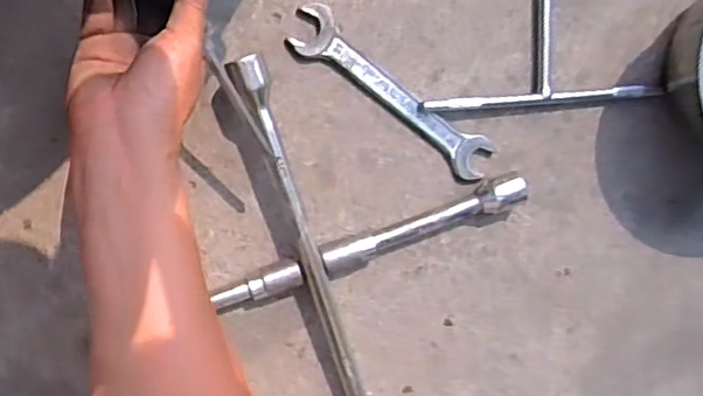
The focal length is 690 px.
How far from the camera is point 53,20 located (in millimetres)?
475

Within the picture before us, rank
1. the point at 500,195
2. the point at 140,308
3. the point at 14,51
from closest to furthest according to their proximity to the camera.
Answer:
1. the point at 140,308
2. the point at 14,51
3. the point at 500,195

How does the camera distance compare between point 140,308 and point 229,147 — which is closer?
point 140,308

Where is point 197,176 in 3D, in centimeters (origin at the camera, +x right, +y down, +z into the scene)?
(-11.9, -1.6, 51.8)

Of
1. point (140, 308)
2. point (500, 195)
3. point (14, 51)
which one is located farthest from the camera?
point (500, 195)

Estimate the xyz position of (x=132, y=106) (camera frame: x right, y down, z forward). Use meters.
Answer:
(-0.116, -0.049, 0.349)

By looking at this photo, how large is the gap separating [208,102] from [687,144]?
0.369m

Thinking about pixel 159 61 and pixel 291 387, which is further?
pixel 291 387

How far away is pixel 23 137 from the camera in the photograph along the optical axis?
48.0cm

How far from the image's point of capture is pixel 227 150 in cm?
52.4

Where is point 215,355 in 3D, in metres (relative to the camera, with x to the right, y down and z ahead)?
(-0.070, 0.081, 0.343)

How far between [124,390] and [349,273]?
260 mm

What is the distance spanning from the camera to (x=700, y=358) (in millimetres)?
645

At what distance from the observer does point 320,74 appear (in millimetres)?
529

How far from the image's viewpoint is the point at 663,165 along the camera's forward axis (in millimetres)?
606

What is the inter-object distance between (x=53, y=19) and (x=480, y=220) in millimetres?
364

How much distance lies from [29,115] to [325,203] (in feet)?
0.780

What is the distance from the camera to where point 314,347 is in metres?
0.563

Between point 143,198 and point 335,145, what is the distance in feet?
0.737

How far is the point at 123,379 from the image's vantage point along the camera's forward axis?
328 millimetres

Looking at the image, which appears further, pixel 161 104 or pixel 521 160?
pixel 521 160

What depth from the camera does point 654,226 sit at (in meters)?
0.617

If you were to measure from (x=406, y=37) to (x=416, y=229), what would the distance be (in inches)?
5.73
